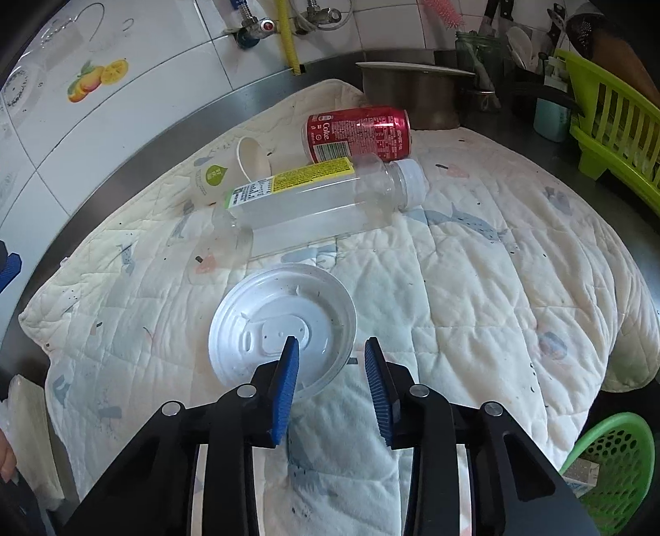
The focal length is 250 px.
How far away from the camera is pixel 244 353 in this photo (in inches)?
6.36

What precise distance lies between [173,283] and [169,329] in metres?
0.055

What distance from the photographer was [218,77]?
27.6 centimetres

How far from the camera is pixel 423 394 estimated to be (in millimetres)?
75

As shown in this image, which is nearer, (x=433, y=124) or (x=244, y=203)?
(x=244, y=203)

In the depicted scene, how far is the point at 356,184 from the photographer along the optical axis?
6.68 inches

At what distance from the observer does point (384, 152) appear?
0.772 feet

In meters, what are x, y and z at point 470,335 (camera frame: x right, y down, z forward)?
(0.084, 0.033, 0.132)

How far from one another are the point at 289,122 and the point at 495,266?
1.246 ft

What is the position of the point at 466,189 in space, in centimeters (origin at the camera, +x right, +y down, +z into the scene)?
(13.1, -8.6, 20.5)

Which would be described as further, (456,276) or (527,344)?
(456,276)

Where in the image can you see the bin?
(615,454)

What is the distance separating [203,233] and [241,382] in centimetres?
18.5

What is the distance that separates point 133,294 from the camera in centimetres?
23.6

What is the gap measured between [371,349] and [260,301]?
0.102m

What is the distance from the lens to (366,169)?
0.545 ft

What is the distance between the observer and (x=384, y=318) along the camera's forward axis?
15.5 centimetres

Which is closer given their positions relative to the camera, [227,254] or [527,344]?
[527,344]
